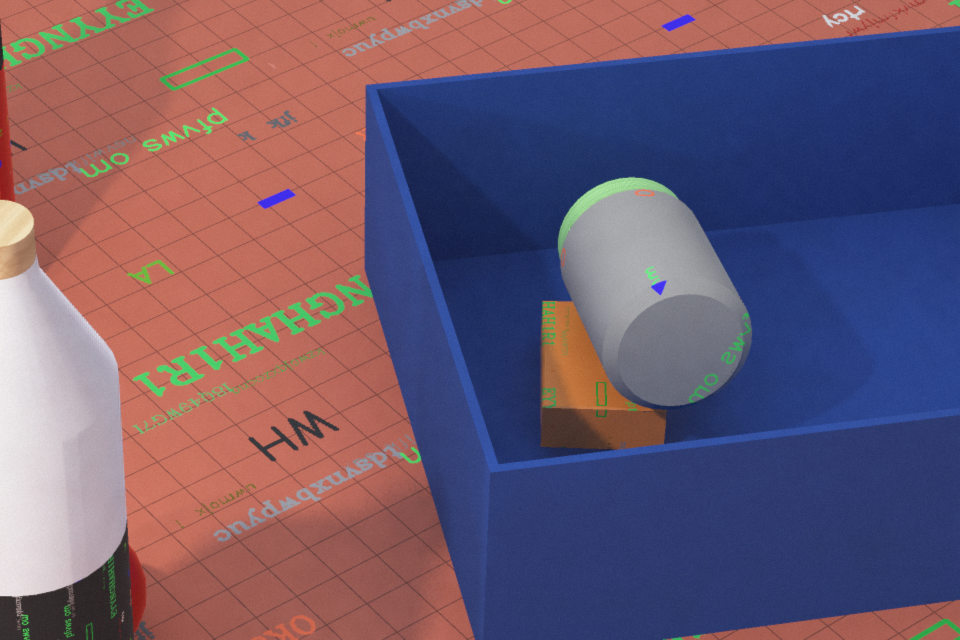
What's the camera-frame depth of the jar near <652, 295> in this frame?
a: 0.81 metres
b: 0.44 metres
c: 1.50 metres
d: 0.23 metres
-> c
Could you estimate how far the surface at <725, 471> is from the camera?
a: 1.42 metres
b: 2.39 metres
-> a
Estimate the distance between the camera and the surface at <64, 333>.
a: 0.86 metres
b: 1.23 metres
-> b
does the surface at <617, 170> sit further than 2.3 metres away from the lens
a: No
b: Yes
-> a
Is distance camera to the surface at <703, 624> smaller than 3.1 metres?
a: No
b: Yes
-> b
